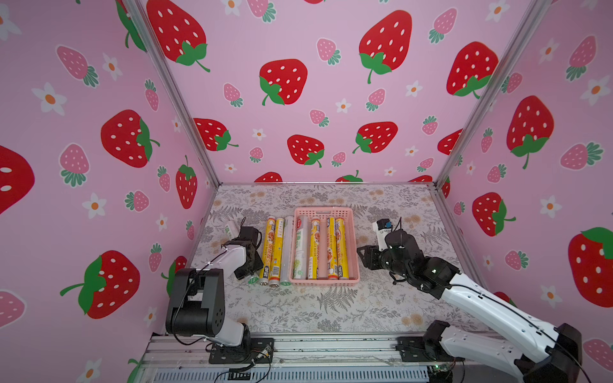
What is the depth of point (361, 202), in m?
1.165
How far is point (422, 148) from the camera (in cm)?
111.5
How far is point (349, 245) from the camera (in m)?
0.992
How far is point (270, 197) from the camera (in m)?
1.183
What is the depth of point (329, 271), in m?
0.898
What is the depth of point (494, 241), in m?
0.886
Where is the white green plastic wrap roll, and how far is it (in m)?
(302, 236), 0.981 m
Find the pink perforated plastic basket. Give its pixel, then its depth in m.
(348, 213), 1.031 m
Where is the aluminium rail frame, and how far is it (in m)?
(166, 358), 0.740 m
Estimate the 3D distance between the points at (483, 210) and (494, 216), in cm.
5.6
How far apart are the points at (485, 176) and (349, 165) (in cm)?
57.4
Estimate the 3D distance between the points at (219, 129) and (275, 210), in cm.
43.5
